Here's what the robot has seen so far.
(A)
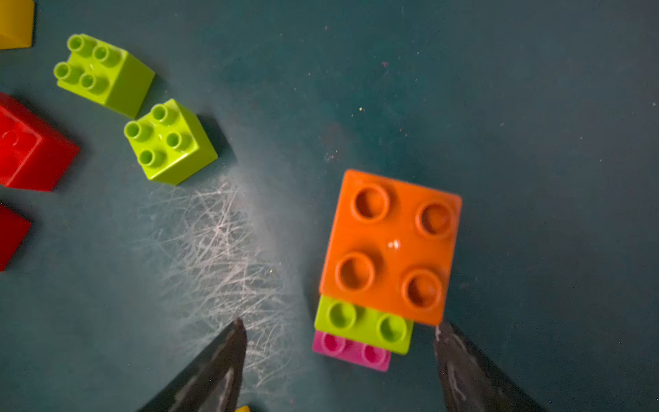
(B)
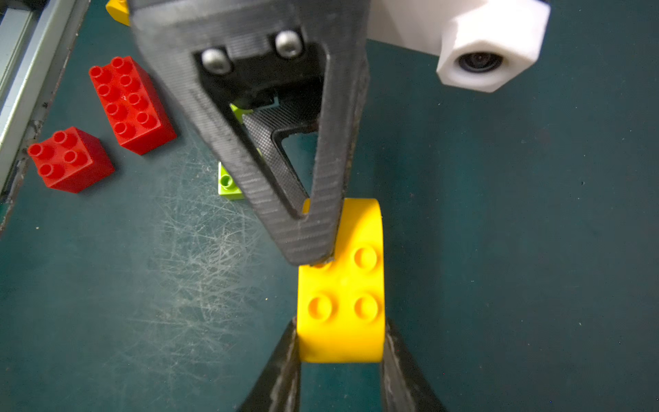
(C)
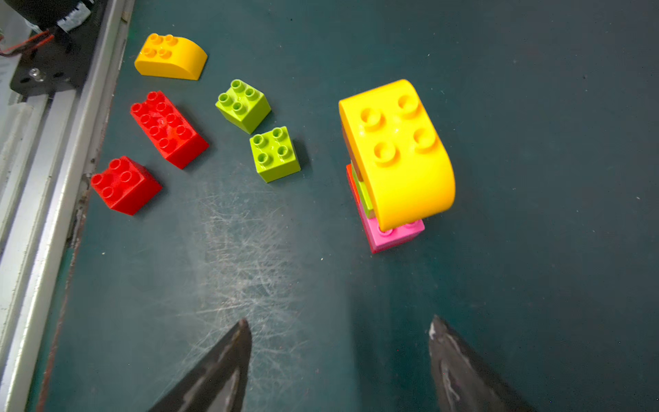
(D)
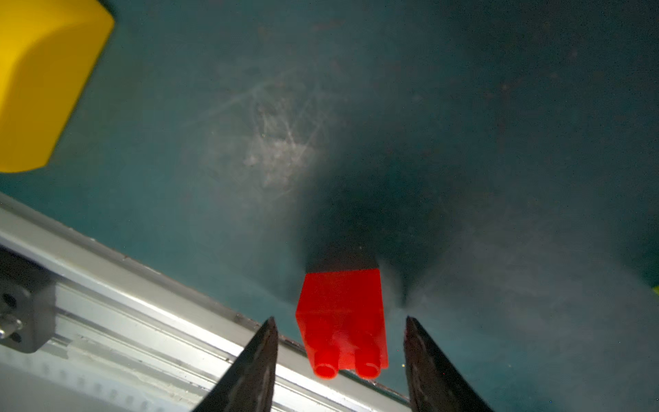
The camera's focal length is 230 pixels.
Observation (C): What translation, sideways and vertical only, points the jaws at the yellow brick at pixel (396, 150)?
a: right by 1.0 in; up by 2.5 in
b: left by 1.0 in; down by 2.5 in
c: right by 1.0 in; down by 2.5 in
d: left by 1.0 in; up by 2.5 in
a
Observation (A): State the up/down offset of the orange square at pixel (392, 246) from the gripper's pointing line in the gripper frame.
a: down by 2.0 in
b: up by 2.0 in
b
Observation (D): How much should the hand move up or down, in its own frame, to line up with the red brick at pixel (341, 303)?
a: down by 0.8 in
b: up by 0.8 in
b
